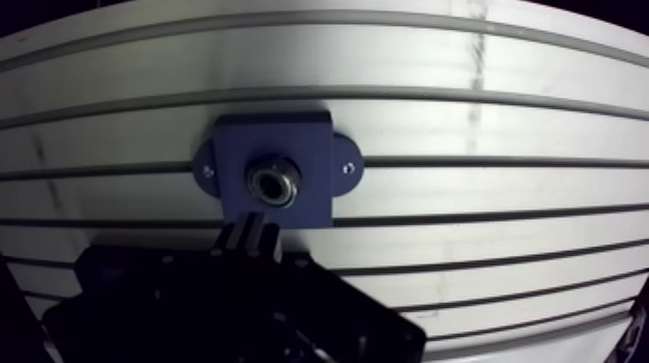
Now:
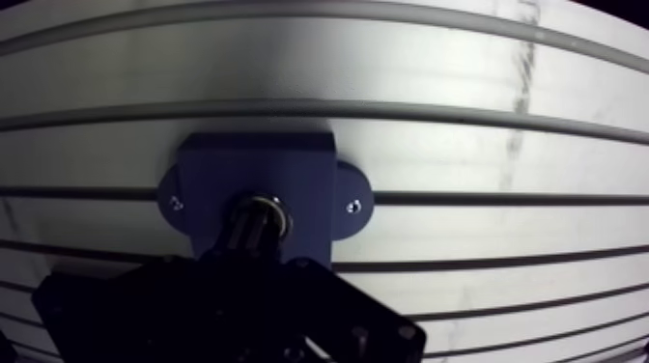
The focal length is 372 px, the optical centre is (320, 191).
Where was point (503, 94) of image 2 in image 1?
[461, 75]
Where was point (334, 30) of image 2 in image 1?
[323, 33]
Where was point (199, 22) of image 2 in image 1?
[225, 30]
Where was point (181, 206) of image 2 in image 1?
[212, 173]
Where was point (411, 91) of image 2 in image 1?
[388, 76]
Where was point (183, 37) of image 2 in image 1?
[213, 41]
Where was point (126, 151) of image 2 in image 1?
[165, 131]
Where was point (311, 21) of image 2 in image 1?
[310, 27]
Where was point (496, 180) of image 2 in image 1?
[463, 145]
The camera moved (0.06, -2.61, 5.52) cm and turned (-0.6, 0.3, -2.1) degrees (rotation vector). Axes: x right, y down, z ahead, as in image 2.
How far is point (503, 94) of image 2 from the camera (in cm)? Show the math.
In image 1: (461, 75)
Lens distortion: too large to triangulate
Depth ≈ 17.5 cm
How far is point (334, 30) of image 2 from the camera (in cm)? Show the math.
In image 1: (323, 33)
Lens distortion: too large to triangulate
Depth ≈ 16.1 cm
